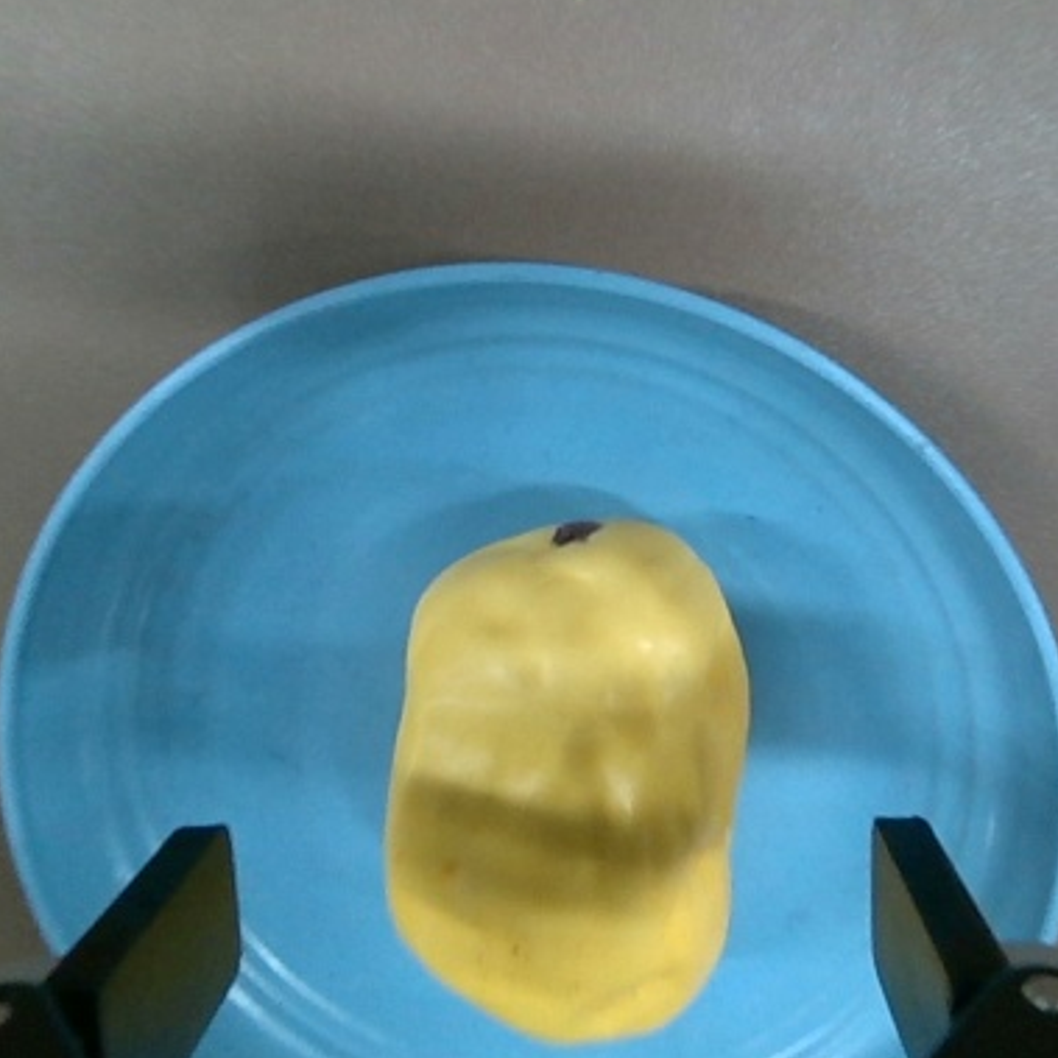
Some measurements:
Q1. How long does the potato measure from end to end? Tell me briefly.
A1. close to 8 centimetres

